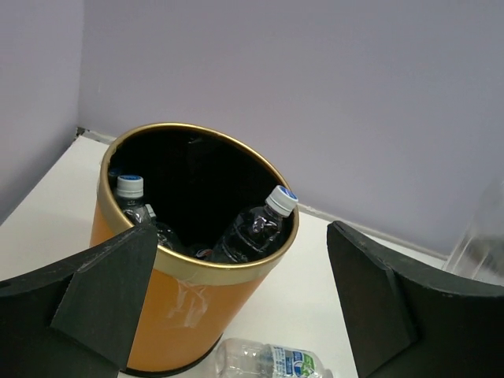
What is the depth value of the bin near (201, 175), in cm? 45.9
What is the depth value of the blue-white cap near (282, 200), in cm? 33.1
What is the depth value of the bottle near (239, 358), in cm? 41.9
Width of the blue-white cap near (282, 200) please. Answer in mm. 30
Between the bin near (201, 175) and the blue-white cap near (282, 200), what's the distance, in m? 0.171
